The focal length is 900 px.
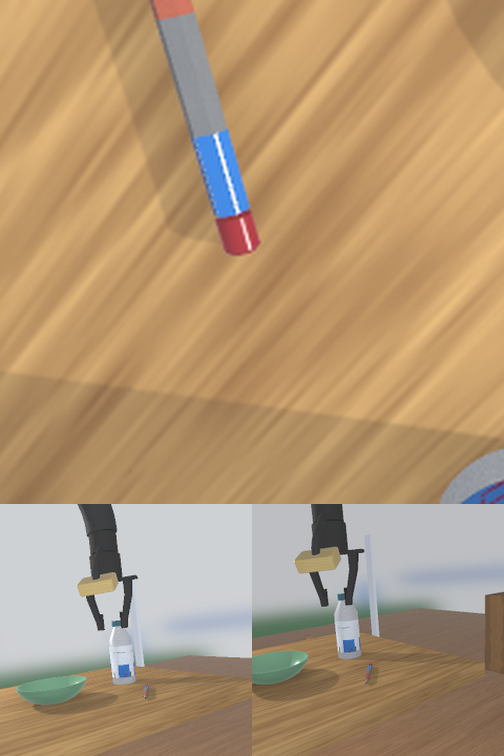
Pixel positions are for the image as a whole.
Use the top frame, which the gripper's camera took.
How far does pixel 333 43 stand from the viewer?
0.200 metres

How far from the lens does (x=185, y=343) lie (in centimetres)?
23.3

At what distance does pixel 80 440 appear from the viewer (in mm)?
249

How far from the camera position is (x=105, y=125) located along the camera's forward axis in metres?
0.218

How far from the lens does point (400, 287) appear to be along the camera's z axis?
8.44 inches
